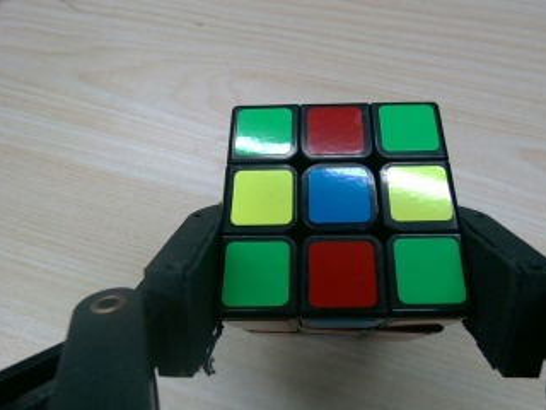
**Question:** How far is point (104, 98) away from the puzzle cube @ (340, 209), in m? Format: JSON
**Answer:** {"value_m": 0.177}

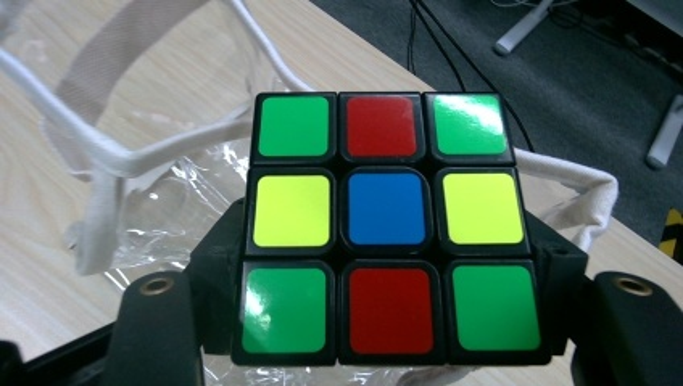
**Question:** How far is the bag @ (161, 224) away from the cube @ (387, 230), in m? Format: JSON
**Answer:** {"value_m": 0.256}

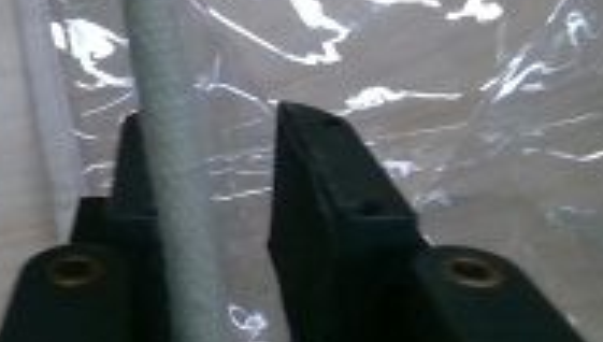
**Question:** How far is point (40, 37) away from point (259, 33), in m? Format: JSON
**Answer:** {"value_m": 0.072}

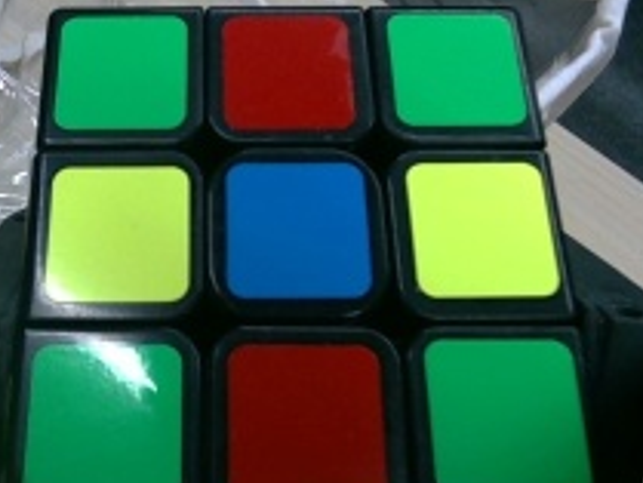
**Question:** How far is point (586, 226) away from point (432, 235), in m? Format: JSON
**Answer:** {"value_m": 0.405}

